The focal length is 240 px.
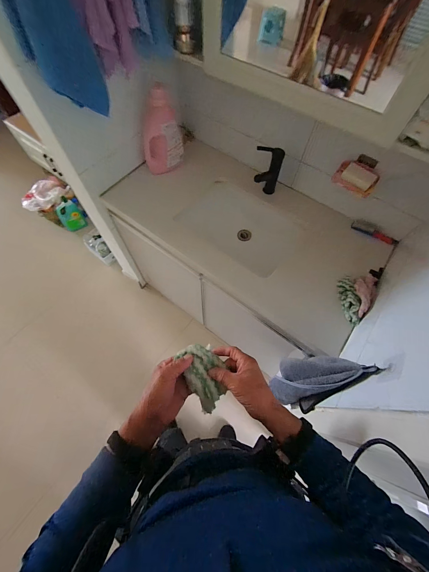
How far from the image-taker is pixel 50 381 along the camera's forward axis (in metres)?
1.791

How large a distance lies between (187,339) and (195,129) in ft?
3.888

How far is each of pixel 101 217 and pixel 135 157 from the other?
1.009 ft

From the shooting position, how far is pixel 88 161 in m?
0.835

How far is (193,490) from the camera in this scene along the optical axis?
309mm

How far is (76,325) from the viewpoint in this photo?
1.846m

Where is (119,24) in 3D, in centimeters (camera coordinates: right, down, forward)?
(-25.6, -70.2, 63.8)

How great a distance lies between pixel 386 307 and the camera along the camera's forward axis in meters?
0.626

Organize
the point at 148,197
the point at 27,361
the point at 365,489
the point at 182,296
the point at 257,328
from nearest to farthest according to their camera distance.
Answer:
the point at 365,489 → the point at 148,197 → the point at 257,328 → the point at 182,296 → the point at 27,361

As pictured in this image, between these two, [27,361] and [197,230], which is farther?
[27,361]

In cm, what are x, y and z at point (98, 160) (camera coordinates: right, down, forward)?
(-41.6, -45.2, 85.3)

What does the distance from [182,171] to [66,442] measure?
207.8cm

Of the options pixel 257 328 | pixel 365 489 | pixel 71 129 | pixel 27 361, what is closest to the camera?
pixel 365 489

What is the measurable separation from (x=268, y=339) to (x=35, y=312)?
1810mm

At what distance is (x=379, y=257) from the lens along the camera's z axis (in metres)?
0.859

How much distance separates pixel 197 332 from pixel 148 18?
1.402 m

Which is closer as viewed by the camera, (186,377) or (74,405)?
(186,377)

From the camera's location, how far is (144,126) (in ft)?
2.877

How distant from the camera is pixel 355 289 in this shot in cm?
77.7

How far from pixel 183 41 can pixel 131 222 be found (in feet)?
1.986

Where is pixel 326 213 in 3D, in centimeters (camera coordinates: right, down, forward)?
(44.1, -28.6, 93.7)

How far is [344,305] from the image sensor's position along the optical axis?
30.18 inches
